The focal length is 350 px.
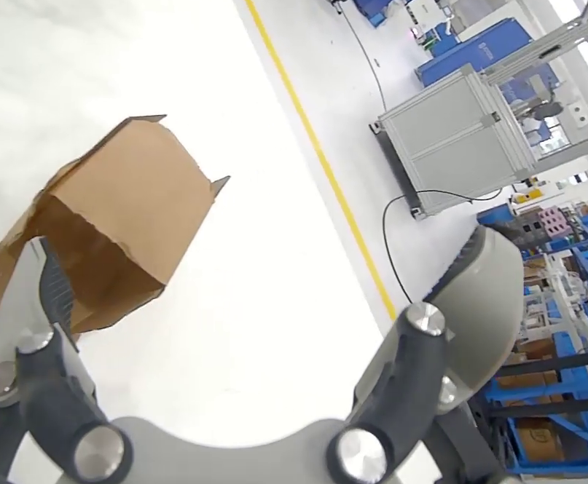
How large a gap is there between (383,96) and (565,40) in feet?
5.71

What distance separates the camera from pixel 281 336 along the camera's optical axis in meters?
0.40

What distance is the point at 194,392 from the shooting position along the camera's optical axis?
0.30 metres

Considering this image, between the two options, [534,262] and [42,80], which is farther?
[534,262]

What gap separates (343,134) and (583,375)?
2151mm

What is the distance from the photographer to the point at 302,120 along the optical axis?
2.14 m

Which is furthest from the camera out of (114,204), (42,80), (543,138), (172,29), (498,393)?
(543,138)

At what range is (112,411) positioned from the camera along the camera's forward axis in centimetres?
24.1

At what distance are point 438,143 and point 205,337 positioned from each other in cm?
313.2

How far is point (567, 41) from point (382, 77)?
2070 mm

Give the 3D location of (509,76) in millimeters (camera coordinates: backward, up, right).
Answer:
(-2844, 1292, 1680)

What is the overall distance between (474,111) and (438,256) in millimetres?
1272

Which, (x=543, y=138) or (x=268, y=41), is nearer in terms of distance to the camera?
(x=268, y=41)

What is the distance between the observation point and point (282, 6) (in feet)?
8.53

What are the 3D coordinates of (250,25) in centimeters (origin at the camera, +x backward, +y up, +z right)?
(-203.6, 132.3, -27.3)

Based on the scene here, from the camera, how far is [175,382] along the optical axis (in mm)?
285

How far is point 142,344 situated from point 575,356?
8.171 feet

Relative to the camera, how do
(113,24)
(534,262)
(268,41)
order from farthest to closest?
(534,262), (268,41), (113,24)

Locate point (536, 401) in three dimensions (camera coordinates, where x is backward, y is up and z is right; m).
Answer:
(-2.561, -1.063, 1.602)

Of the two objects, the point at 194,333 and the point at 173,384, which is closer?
the point at 173,384

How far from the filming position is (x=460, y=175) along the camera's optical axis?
3023 mm

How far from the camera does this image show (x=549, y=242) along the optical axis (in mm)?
5624

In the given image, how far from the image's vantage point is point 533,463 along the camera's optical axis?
265.1 centimetres
